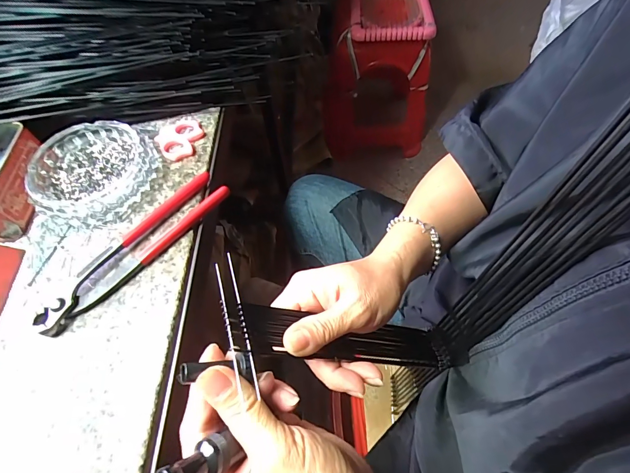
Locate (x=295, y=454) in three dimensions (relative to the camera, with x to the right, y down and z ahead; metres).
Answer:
(-0.009, 0.101, 0.157)

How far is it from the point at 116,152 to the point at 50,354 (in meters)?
0.21

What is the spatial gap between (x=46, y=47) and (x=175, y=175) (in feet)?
0.62

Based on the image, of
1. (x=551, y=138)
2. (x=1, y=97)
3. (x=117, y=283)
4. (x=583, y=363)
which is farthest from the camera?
(x=1, y=97)

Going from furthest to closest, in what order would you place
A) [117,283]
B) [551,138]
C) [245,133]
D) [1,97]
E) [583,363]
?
[245,133], [1,97], [117,283], [551,138], [583,363]

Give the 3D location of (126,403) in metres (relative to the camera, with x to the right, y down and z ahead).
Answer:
(-0.143, 0.127, 0.258)

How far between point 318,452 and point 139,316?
206 mm

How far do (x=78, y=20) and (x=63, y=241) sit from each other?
0.25 m

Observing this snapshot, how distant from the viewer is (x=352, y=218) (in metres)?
0.50

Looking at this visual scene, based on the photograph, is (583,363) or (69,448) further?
(69,448)

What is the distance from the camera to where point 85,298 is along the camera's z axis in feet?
0.97

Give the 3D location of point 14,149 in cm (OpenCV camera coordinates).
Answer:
(-32.4, -9.4, 36.6)

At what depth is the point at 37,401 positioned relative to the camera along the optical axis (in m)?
0.26

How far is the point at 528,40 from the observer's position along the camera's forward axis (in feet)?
5.97

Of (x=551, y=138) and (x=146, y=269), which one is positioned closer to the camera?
(x=551, y=138)

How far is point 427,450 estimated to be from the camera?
26.5cm

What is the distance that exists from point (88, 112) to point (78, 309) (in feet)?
0.75

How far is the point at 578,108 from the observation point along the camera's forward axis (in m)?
0.22

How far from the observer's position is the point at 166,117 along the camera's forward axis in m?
0.42

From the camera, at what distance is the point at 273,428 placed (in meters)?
0.16

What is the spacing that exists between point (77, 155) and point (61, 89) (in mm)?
68

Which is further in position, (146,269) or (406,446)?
(406,446)

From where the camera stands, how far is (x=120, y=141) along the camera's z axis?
0.38 metres
